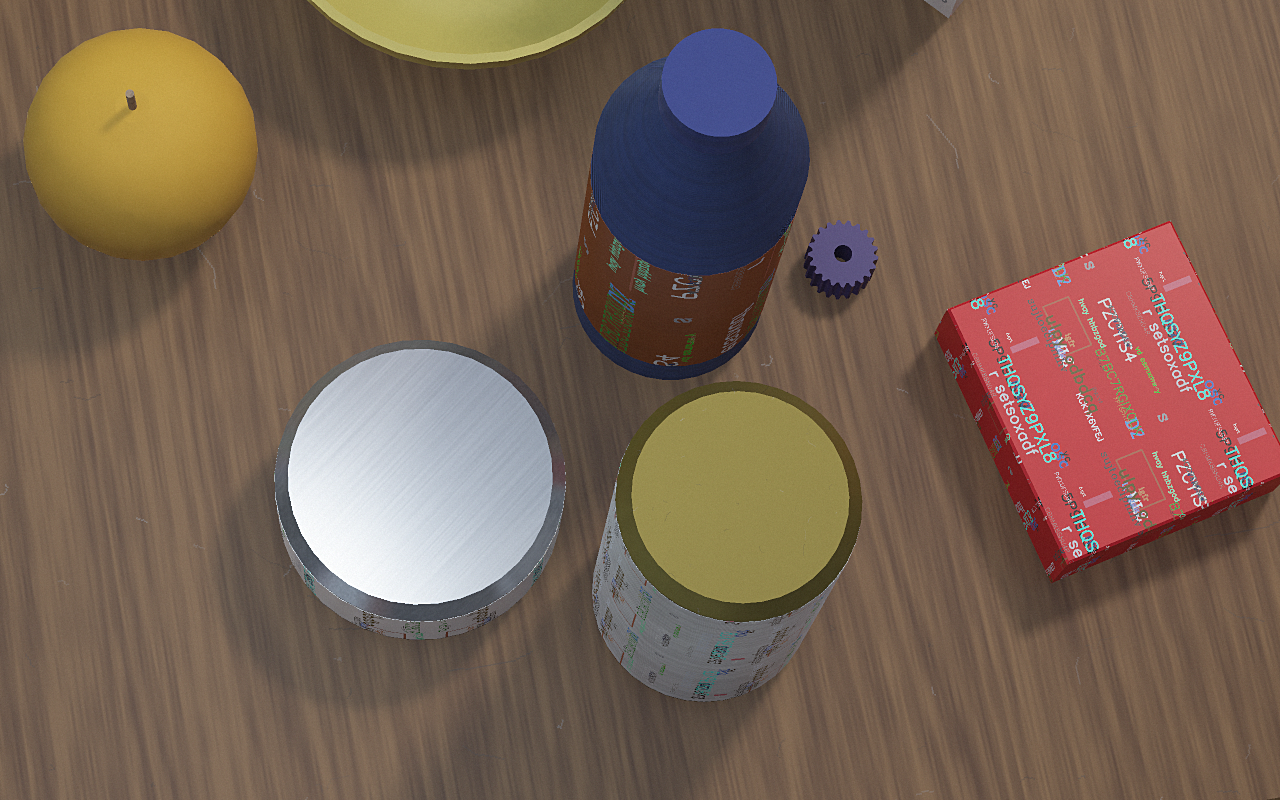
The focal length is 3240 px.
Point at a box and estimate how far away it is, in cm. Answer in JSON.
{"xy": [1111, 400], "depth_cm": 97.4}
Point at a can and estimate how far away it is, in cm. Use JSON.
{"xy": [420, 489], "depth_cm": 94.3}
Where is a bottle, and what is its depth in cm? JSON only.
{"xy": [688, 207], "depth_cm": 86.6}
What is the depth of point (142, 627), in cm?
96.2
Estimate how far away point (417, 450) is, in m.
0.947
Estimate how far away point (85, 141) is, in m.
0.939
